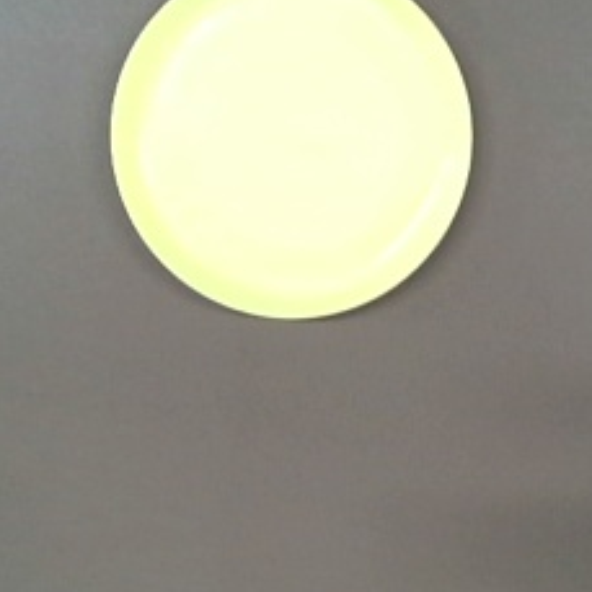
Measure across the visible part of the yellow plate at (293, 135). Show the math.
True span ≈ 18.7 cm
Edges: (112, 135), (471, 135)
Span in the image = 471 - 112 = 359 px
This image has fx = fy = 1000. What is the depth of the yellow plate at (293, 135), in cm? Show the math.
Depth = focal length × true span / span in the image = 1000 × 18.7 / 359 = 52.1 cm
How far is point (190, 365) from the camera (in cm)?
55.2
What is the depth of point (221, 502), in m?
0.562
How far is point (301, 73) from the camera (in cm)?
52.5
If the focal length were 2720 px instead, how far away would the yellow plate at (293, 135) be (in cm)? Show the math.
Depth = focal length × true span / span in the image = 2720 × 18.7 / 359 = 141.7 cm
